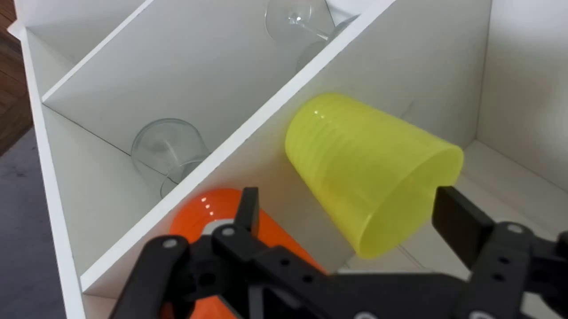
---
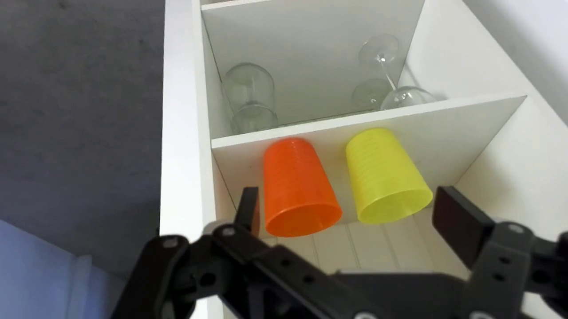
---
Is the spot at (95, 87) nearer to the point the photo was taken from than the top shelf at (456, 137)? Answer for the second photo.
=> no
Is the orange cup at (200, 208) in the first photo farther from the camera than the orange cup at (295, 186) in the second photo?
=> no
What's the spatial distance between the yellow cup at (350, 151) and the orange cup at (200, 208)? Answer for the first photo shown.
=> around 9.5cm
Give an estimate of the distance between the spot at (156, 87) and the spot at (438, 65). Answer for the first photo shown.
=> around 31.9cm
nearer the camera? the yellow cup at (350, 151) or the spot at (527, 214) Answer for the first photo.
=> the yellow cup at (350, 151)
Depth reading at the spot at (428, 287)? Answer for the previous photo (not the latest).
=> around 8.9cm
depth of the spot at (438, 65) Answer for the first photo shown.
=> around 27.9cm
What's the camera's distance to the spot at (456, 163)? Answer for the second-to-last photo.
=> around 17.8cm
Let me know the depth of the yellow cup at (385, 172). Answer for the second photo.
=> around 32.6cm
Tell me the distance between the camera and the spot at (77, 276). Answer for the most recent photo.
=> around 341.3cm
